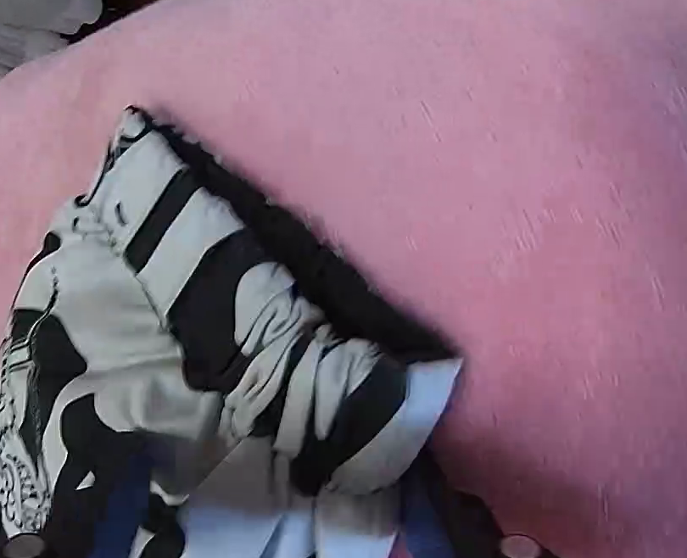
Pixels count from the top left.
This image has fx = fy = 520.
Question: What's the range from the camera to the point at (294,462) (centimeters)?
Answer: I'd estimate 11.6 cm.

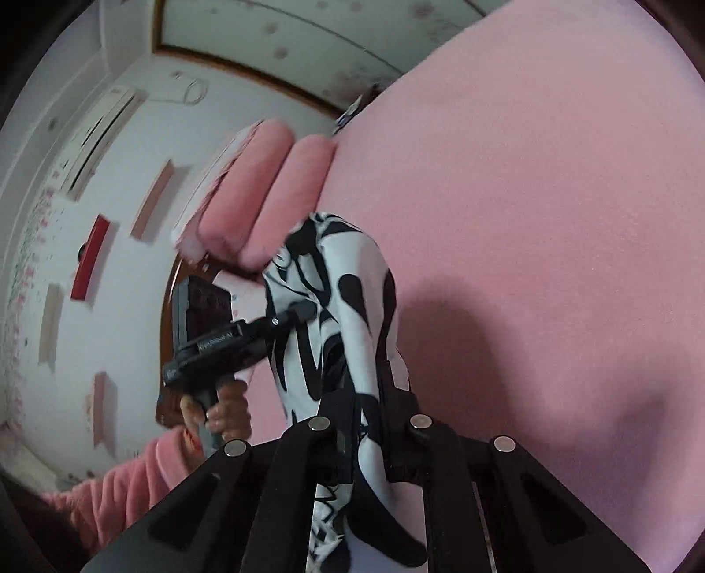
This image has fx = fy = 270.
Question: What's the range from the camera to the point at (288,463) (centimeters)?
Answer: I'd estimate 6.2 cm.

